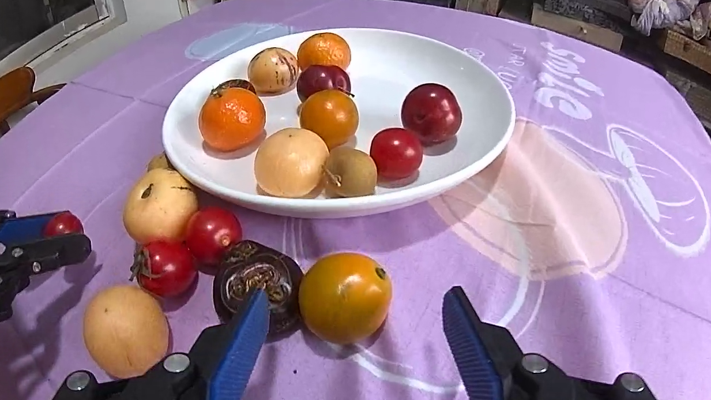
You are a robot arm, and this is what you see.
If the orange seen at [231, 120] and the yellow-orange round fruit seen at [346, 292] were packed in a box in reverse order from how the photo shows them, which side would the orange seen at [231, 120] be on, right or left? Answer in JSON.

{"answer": "right"}

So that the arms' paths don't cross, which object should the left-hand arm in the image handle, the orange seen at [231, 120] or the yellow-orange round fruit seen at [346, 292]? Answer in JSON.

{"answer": "the orange"}

